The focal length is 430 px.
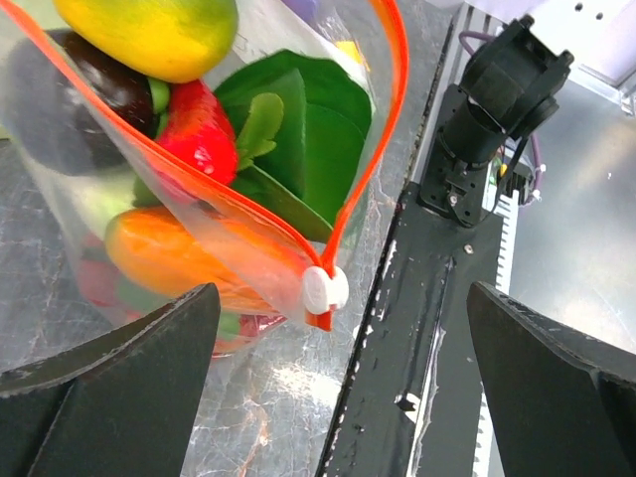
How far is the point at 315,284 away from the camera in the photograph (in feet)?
0.49

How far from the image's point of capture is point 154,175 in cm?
14.4

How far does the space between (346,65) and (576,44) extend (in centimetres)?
26.8

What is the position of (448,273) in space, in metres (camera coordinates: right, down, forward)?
(0.125, 0.034, 0.404)

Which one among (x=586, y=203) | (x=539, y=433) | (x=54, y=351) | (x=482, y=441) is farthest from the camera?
(x=586, y=203)

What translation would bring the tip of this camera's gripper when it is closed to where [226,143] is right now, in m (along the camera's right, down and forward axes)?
(-0.044, -0.056, 0.020)

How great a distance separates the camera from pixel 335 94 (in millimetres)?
208

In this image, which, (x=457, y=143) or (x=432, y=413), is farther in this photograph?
(x=457, y=143)

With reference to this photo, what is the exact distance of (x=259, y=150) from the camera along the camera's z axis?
0.18 m

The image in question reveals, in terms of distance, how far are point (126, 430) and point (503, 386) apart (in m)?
0.09

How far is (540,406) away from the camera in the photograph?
9.1 cm

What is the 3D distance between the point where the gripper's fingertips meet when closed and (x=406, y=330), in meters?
0.24

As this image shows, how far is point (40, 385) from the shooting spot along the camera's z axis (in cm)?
7.0

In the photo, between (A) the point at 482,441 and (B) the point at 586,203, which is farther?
(B) the point at 586,203

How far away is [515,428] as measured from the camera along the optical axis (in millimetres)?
106

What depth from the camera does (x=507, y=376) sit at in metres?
0.11

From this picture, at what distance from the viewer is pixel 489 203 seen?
46.0 cm

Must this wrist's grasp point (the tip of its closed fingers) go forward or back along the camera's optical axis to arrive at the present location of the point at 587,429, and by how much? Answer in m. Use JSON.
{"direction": "back", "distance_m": 0.076}

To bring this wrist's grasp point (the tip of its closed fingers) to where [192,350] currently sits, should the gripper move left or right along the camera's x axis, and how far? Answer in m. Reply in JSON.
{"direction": "left", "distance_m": 0.045}

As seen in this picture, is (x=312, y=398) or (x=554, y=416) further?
(x=312, y=398)

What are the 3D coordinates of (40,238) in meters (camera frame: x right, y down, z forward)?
(-0.205, 0.000, 0.331)

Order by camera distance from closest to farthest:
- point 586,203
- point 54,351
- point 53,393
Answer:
point 53,393 < point 54,351 < point 586,203

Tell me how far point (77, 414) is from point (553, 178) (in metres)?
0.56

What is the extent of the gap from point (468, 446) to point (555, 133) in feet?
1.40

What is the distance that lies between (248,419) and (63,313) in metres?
0.15

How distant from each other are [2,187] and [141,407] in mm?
326

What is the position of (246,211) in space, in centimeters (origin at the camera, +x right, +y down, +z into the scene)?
(-2.4, -0.9, 14.8)
